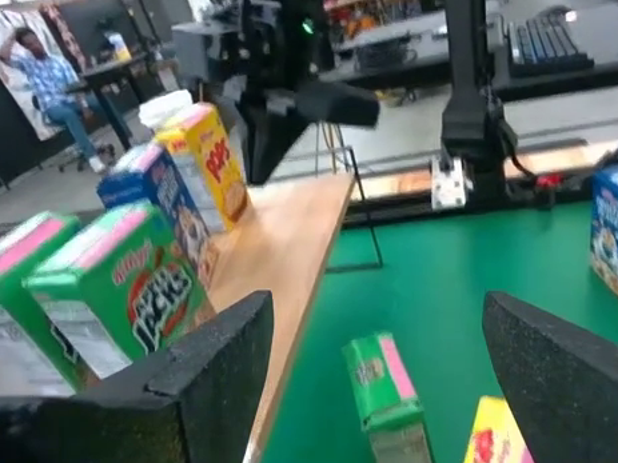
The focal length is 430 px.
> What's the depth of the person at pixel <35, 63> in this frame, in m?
The person at pixel <35, 63> is at a depth of 4.131 m.
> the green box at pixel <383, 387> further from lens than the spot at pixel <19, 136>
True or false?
false
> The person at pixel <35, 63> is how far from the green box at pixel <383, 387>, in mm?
The distance from the green box at pixel <383, 387> to the person at pixel <35, 63> is 4905 mm.
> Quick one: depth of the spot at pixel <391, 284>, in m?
The range from the camera to the spot at pixel <391, 284> is 0.560 m.
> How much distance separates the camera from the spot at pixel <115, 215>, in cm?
Measured from the camera, the spot at pixel <115, 215> is 27.1 cm away.
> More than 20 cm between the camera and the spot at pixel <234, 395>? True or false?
false
